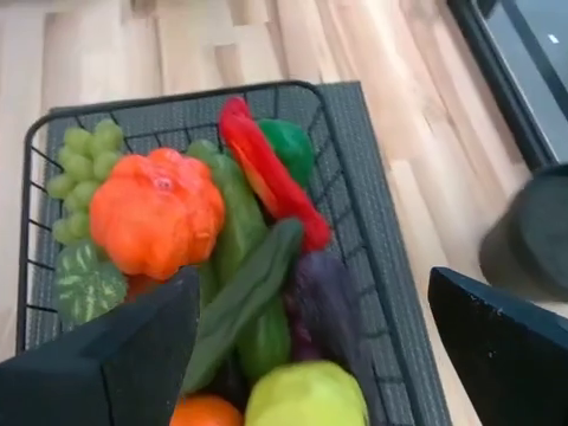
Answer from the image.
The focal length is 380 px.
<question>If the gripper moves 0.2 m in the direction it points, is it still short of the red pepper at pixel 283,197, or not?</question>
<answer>no</answer>
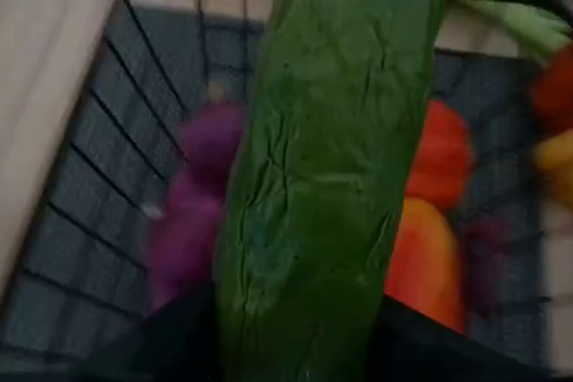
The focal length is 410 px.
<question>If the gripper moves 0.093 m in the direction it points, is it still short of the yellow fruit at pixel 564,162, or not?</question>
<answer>yes</answer>
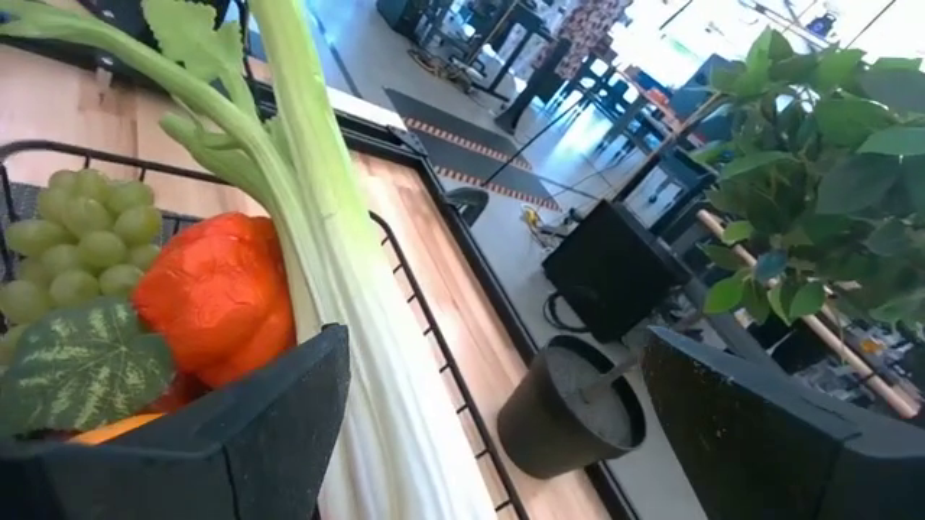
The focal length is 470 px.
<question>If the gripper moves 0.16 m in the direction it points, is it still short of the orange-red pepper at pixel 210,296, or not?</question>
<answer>no</answer>
